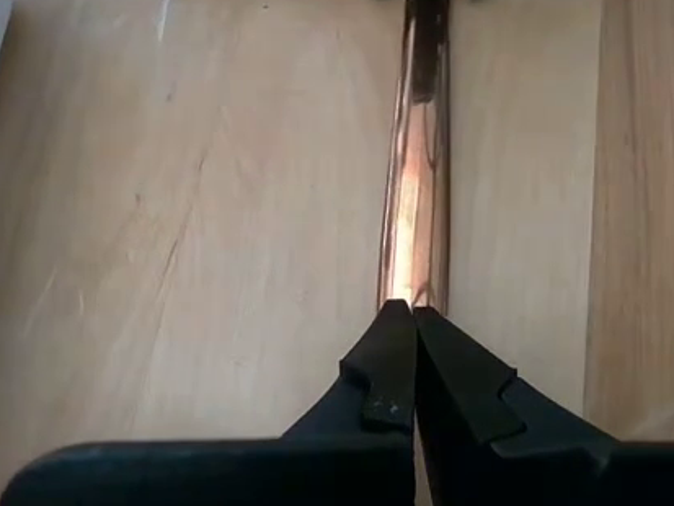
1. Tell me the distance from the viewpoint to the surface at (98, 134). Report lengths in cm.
12.7 cm from the camera.
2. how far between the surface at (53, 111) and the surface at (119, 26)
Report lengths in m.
~0.027 m
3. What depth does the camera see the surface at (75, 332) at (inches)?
Somewhere near 4.5 in.
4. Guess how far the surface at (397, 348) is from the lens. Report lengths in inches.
Maybe 3.3 in.
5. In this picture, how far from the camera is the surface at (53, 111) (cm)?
Somewhere near 12.9 cm.
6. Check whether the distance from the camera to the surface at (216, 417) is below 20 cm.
Yes.
